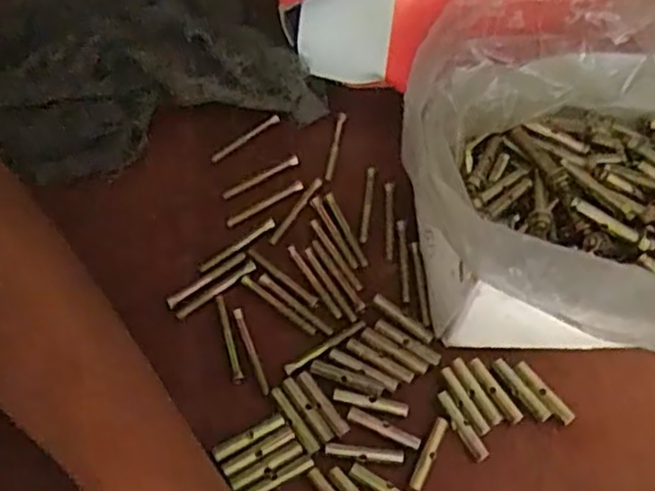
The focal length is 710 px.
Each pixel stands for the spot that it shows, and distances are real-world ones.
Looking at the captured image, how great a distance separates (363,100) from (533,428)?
0.21 m

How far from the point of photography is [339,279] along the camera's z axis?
0.36m

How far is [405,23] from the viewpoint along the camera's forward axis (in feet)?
1.27

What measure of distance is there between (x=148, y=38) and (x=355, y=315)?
195 millimetres

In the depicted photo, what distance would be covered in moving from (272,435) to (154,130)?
0.19 m

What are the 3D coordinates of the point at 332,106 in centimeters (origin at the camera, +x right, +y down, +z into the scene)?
(0.3, -8.0, 42.0)

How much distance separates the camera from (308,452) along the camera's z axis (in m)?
0.32

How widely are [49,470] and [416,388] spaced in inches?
8.38

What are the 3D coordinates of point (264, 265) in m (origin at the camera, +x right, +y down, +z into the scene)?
(-0.033, 0.011, 0.366)

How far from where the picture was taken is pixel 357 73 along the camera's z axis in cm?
40.1

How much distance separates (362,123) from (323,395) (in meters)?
0.17

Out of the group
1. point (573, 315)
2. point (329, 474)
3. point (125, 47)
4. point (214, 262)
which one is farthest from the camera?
point (125, 47)

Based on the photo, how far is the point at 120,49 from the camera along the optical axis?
1.335ft

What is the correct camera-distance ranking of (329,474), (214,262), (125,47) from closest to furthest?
(329,474), (214,262), (125,47)

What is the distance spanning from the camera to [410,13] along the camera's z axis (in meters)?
0.39

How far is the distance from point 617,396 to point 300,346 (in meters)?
0.16

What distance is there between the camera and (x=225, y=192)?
39.1cm

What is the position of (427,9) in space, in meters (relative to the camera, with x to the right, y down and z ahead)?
(0.052, -0.121, 0.379)

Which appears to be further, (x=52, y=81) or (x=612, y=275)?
(x=52, y=81)

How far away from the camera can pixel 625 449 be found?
33.2 centimetres

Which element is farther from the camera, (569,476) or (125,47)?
(125,47)

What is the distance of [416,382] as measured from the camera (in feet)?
1.12

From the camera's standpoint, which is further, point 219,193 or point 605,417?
point 219,193
